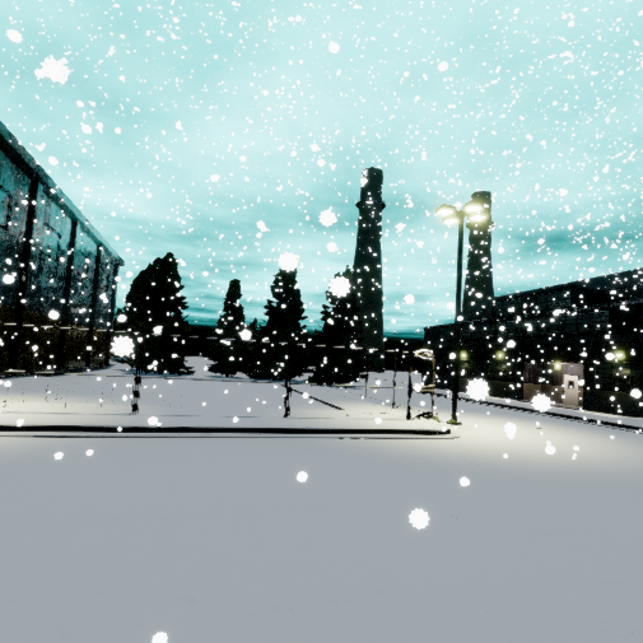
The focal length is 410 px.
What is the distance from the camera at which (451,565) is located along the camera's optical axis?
5.26 meters

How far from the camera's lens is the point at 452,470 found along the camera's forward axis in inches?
406

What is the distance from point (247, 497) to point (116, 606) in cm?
353

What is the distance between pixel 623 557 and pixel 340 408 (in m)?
15.7

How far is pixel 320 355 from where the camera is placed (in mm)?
41458

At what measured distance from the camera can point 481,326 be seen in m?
42.7

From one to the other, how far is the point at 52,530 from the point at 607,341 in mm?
33514

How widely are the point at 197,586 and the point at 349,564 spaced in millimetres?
1875

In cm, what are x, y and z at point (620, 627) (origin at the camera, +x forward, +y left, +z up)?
(412, -313, -321)

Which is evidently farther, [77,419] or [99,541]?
[77,419]

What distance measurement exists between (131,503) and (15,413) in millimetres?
9818

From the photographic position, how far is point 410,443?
1364 centimetres

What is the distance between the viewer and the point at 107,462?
9306 mm

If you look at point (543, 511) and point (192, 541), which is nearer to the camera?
point (192, 541)

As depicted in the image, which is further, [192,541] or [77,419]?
[77,419]

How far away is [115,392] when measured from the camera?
23449mm

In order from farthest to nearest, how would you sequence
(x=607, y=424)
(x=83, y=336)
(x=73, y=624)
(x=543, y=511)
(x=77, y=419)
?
(x=83, y=336) > (x=607, y=424) > (x=77, y=419) > (x=543, y=511) > (x=73, y=624)

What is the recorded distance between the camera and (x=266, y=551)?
5.38 meters

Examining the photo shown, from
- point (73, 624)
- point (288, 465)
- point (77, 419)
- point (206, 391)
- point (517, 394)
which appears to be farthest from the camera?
point (517, 394)

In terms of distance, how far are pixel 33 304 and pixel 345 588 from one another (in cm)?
3859

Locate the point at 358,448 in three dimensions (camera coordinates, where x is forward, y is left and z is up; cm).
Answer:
(1236, -115, -394)

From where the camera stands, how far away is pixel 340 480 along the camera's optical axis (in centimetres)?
888

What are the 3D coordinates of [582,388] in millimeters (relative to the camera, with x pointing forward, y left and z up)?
(32538, -21222, -5571)
